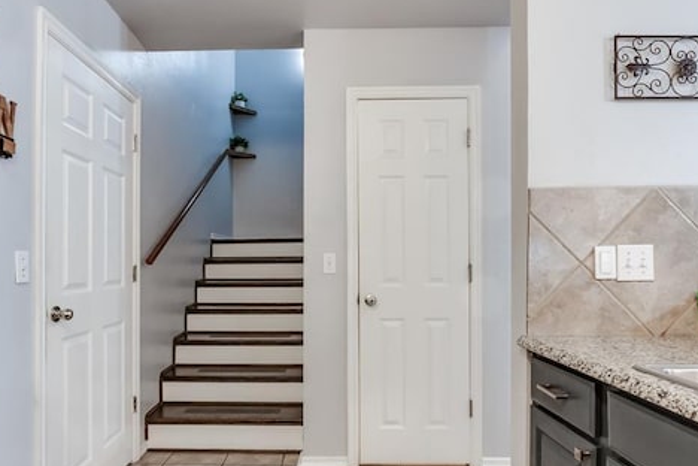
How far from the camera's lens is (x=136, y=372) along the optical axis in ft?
8.92

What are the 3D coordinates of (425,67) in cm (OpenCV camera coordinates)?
(41, -90, 289)

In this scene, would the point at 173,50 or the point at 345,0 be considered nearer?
the point at 345,0

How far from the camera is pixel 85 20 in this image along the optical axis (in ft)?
7.40

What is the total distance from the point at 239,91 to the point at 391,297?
358cm

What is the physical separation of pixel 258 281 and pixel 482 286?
1893 mm

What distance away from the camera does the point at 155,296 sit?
10.1ft

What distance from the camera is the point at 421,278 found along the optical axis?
283 cm

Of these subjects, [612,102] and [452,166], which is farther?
[452,166]

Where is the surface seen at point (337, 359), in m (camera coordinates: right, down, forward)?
(-0.07, 0.69, 2.78)

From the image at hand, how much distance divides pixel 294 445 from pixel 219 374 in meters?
0.68

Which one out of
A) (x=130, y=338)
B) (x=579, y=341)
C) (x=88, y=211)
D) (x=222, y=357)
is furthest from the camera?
(x=222, y=357)

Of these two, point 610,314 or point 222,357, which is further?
point 222,357

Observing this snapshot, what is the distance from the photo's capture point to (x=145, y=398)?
2.88m

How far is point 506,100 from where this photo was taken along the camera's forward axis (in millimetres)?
2893

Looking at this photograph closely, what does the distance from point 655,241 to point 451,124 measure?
1463 mm

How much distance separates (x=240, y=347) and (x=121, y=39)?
78.0 inches

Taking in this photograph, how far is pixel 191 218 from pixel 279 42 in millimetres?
1612

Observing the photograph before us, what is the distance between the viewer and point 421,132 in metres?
2.86

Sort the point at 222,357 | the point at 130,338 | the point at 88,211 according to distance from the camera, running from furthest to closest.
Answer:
the point at 222,357 → the point at 130,338 → the point at 88,211

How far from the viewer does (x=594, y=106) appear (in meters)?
1.64

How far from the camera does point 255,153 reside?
18.1 ft

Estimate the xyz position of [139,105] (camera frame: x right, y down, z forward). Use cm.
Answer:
(-119, -72, 284)
